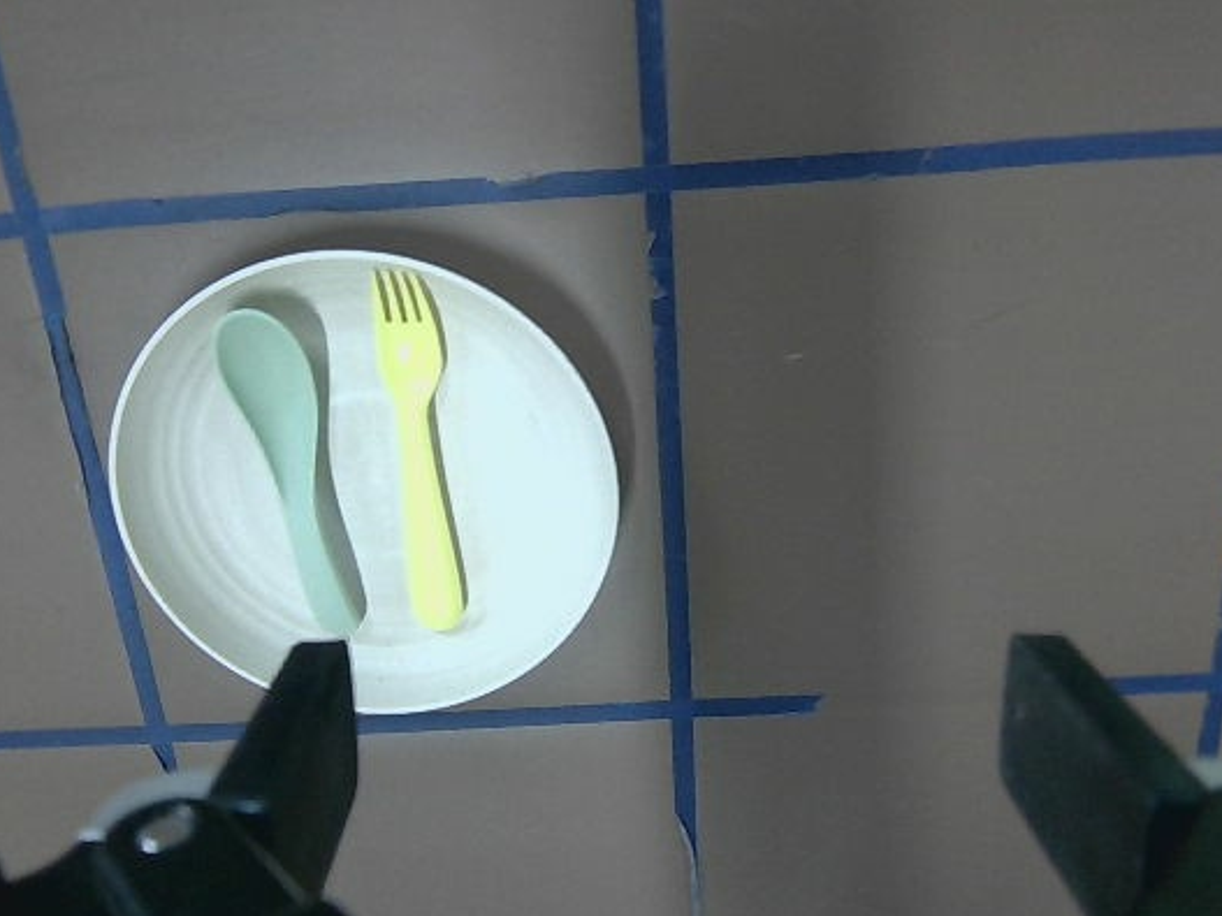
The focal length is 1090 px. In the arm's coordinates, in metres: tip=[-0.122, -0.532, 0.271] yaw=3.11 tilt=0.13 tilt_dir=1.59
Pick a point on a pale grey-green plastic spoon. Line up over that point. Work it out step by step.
Pale grey-green plastic spoon: at (263, 360)
Going straight down, the gripper lands at: (638, 270)
Gap right in the picture ≈ -0.146 m
Gap up in the picture ≈ -0.032 m
Picture right, in the arm's axes = (cos(yaw), sin(yaw)) = (cos(3.11), sin(3.11)) = (-1.000, 0.032)
Picture up, in the arm's axes = (-sin(yaw), cos(yaw)) = (-0.032, -1.000)
Move = gap right × picture right + gap up × picture up = -0.146 × (-1.000, 0.032) + (-0.032) × (-0.032, -1.000) = (0.147, 0.027) m
Goal = tip + move = (-0.122, -0.532) + (0.147, 0.027) = (0.025, -0.505) m
Length of the move = √(0.147² + 0.027²) = 0.149 m
Lined up already (within 0.02 m)? 0.149 ≥ 0.02, so no
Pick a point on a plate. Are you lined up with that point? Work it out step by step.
Plate: at (525, 441)
Going straight down, the gripper lands at: (638, 270)
Gap right in the picture ≈ -0.046 m
Gap up in the picture ≈ -0.069 m
Picture right, in the arm's axes = (cos(yaw), sin(yaw)) = (cos(3.11), sin(3.11)) = (-1.000, 0.032)
Picture up, in the arm's axes = (-sin(yaw), cos(yaw)) = (-0.032, -1.000)
Move = gap right × picture right + gap up × picture up = -0.046 × (-1.000, 0.032) + (-0.069) × (-0.032, -1.000) = (0.048, 0.068) m
Goal = tip + move = (-0.122, -0.532) + (0.048, 0.068) = (-0.074, -0.464) m
Length of the move = √(0.048² + 0.068²) = 0.083 m
Lined up (within 0.02 m)? 0.083 ≥ 0.02, so no
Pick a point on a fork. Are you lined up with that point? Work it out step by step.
Fork: at (406, 323)
Going straight down, the gripper lands at: (638, 270)
Gap right in the picture ≈ -0.088 m
Gap up in the picture ≈ -0.017 m
Picture right, in the arm's axes = (cos(yaw), sin(yaw)) = (cos(3.11), sin(3.11)) = (-1.000, 0.032)
Picture up, in the arm's axes = (-sin(yaw), cos(yaw)) = (-0.032, -1.000)
Move = gap right × picture right + gap up × picture up = -0.088 × (-1.000, 0.032) + (-0.017) × (-0.032, -1.000) = (0.089, 0.014) m
Goal = tip + move = (-0.122, -0.532) + (0.089, 0.014) = (-0.033, -0.518) m
Length of the move = √(0.089² + 0.014²) = 0.090 m
Lined up (within 0.02 m)? 0.090 ≥ 0.02, so no
